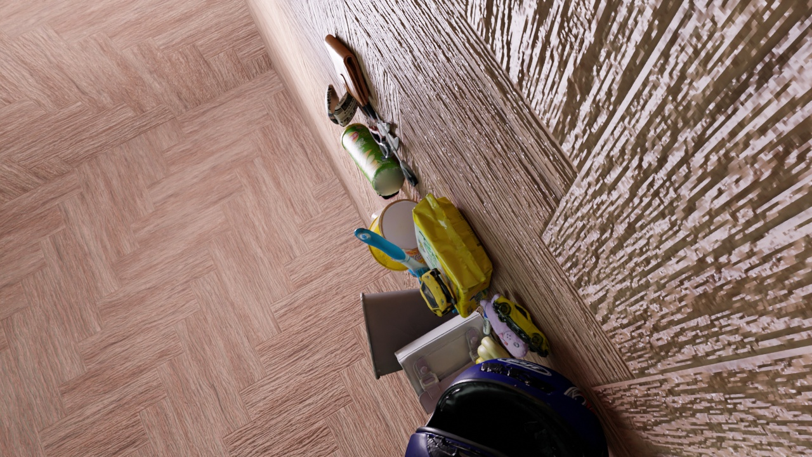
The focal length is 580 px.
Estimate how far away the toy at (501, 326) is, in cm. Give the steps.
Opposite edges: (488, 300), (521, 358)
Physical span across the view ~ 10.4 cm
Span in pixels = sqrt((521 - 488)**2 + (358 - 300)**2) = 67 px
Depth = focal length * physical span / span in pixels = 580 * 10.4 / 67 = 90.0 cm
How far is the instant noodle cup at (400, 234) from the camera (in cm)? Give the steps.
Opposite edges: (396, 199), (396, 271)
Physical span across the view ~ 14.5 cm
Span in pixels = 271 - 199 = 72 px
Depth = focal length * physical span / span in pixels = 580 * 14.5 / 72 = 116.8 cm
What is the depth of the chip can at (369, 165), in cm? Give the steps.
Opposite edges: (348, 125), (398, 193)
Physical span across the view ~ 18.2 cm
Span in pixels = sqrt((398 - 348)**2 + (193 - 125)**2) = 84 px
Depth = focal length * physical span / span in pixels = 580 * 18.2 / 84 = 125.7 cm
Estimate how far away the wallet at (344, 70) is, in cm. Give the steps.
Opposite edges: (334, 36), (362, 106)
Physical span across the view ~ 14.3 cm
Span in pixels = sqrt((362 - 334)**2 + (106 - 36)**2) = 75 px
Depth = focal length * physical span / span in pixels = 580 * 14.3 / 75 = 110.6 cm
